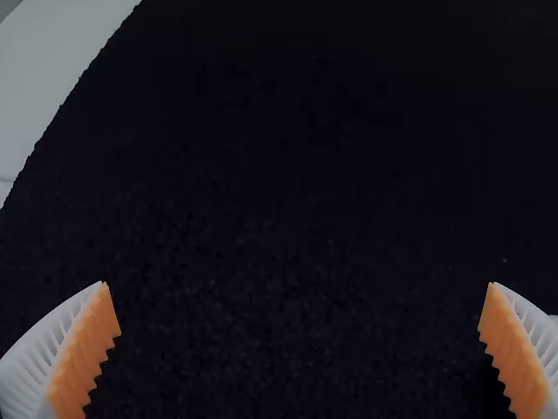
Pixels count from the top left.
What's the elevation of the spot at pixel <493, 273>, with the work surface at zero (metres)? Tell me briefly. It's 0.000m up.
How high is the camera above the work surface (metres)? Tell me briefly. It's 0.222m up.
